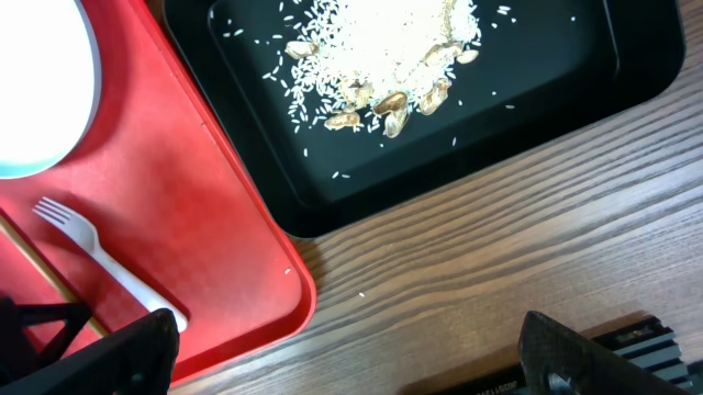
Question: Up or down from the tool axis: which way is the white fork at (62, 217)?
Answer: Down.

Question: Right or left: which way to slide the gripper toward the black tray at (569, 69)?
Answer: Right.

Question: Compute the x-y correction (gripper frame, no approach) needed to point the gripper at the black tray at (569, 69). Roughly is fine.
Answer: Right: 15 centimetres; up: 5 centimetres.

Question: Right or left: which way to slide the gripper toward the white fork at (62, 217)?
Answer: Left.

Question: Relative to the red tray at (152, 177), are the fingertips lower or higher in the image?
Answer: Lower.

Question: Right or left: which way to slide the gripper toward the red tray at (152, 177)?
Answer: Left.

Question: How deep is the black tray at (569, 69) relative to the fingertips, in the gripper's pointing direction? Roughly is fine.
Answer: 19 centimetres.

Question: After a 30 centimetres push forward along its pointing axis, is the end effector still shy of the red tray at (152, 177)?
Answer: No.

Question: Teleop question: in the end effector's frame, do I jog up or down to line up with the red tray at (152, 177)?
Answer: Down.

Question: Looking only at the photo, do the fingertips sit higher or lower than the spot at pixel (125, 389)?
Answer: Higher.

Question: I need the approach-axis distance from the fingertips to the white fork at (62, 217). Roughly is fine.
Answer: 19 centimetres.

